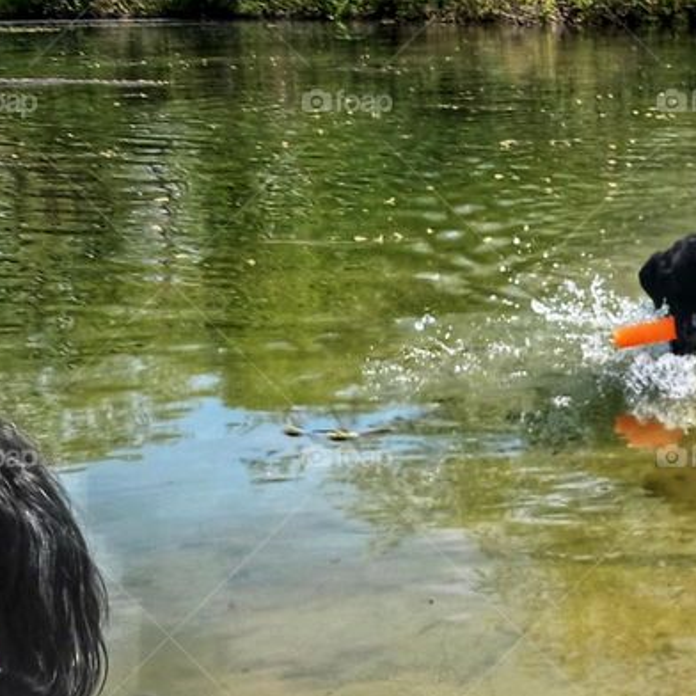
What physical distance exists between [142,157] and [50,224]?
3900mm

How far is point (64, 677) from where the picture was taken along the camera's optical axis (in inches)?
97.4

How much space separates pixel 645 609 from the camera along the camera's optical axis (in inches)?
184

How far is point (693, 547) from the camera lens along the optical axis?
5138mm

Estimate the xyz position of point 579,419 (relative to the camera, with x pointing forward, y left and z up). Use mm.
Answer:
(6693, -1093, -343)

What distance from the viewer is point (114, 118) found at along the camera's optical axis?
19.0 metres

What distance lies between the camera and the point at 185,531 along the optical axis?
521cm

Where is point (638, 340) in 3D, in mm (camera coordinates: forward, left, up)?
(7098, -1446, 35)

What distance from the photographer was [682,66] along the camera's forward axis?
24765 millimetres

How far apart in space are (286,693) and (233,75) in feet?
71.9

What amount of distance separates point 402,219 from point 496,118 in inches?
273

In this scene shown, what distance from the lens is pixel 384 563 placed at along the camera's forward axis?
500cm

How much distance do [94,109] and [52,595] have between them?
18405mm

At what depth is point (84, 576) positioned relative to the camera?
8.18ft

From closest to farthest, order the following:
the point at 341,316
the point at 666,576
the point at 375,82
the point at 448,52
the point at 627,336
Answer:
the point at 666,576 < the point at 627,336 < the point at 341,316 < the point at 375,82 < the point at 448,52

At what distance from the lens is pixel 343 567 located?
4.96 meters

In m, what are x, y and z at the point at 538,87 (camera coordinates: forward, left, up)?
(21.64, -2.87, 3.90)

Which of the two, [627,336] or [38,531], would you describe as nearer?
[38,531]

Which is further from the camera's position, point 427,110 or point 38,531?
point 427,110

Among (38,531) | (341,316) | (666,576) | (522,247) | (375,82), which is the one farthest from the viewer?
(375,82)

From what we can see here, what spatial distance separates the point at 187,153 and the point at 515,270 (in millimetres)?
6828

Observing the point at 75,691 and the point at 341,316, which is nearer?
the point at 75,691

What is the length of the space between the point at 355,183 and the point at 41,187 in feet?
9.90
